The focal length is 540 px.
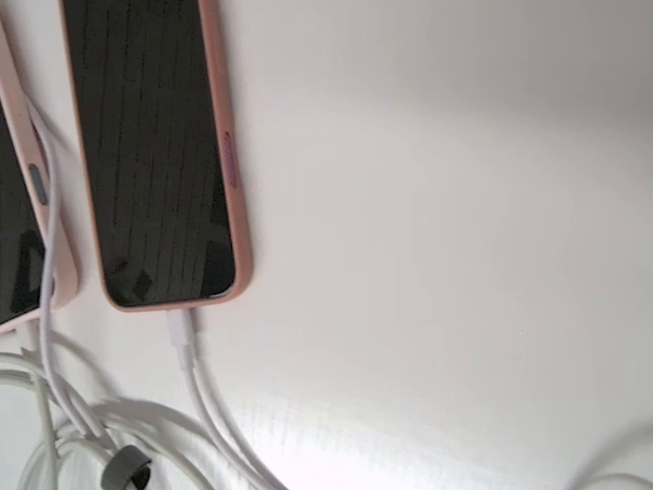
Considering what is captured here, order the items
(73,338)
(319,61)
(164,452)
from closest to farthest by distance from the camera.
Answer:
(319,61), (164,452), (73,338)

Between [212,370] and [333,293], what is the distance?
6.8 centimetres

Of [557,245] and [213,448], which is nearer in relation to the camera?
[557,245]

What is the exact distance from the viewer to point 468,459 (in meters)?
0.199

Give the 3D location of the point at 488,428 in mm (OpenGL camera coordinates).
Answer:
(58, -62, -196)

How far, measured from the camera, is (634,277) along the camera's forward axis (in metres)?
0.176

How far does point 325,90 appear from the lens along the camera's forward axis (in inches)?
8.40

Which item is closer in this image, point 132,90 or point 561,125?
point 561,125

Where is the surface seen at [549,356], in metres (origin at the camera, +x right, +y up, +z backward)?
(0.076, -0.035, -0.187)

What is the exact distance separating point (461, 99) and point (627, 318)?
8.7 centimetres

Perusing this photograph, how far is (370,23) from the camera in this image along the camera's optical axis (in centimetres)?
20.5

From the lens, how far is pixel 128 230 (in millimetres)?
245

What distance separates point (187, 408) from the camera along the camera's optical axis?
0.246m

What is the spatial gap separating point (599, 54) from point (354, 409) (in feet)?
0.477

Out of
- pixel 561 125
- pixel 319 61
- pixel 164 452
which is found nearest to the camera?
pixel 561 125

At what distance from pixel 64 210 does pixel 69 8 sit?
0.088m

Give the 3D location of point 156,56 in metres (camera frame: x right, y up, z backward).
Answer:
(-0.075, 0.077, -0.237)

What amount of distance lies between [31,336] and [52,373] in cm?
3.0

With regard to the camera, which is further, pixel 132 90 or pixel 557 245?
pixel 132 90

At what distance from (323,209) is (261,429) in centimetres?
9.2

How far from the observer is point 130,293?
0.800 feet

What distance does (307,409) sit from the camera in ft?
0.730

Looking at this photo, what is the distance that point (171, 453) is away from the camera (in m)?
0.235
